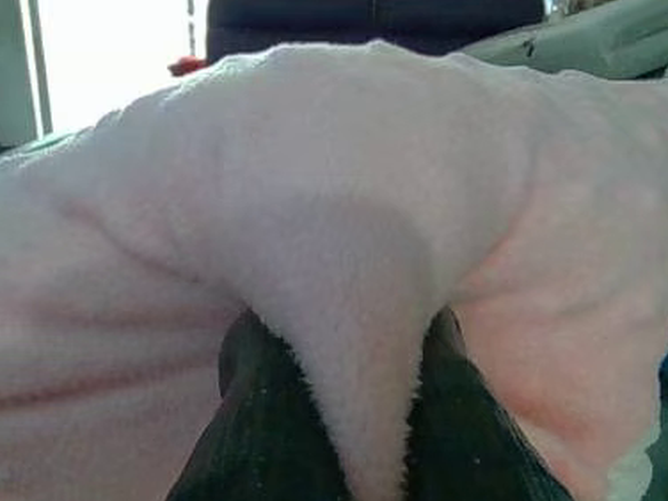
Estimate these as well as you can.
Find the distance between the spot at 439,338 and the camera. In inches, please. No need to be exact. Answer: 3 in.
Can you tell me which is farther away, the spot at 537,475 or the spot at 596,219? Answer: The spot at 596,219.
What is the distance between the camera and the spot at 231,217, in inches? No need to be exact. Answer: 3 in.
